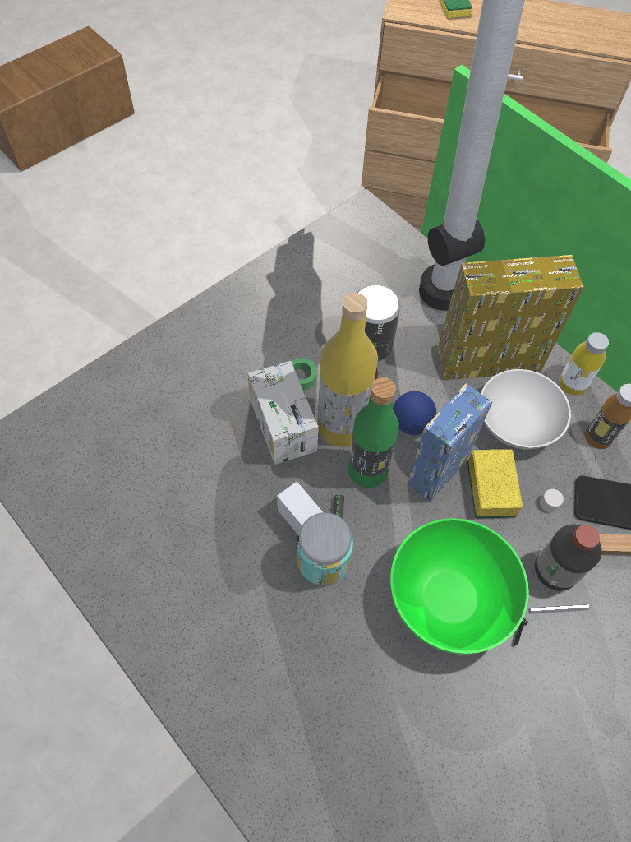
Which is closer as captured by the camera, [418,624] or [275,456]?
[418,624]

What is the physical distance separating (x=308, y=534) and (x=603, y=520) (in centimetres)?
43.9

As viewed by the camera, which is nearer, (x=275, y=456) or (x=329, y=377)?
(x=329, y=377)

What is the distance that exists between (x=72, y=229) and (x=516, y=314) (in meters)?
1.783

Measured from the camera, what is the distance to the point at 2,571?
6.160ft

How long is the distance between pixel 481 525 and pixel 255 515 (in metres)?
0.319

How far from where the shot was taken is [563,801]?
0.922 metres

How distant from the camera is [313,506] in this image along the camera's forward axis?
1.048 m

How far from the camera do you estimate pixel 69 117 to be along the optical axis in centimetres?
253.3

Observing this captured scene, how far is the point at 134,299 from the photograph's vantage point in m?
2.301

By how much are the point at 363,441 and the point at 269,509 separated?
0.190 meters

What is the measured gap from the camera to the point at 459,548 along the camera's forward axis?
3.470 ft

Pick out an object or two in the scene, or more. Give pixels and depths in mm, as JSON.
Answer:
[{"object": "jar", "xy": [324, 548], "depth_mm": 974}, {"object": "ball", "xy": [414, 412], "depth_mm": 1114}]

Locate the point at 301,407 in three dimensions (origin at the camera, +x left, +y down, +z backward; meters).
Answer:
(0.021, -0.020, -1.096)

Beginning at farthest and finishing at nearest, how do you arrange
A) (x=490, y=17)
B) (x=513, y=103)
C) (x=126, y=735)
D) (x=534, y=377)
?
1. (x=126, y=735)
2. (x=513, y=103)
3. (x=534, y=377)
4. (x=490, y=17)

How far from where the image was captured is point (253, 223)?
2.466 m

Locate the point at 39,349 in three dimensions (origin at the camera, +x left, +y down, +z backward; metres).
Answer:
(0.802, -0.206, -2.204)

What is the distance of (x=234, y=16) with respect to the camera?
3.001 meters
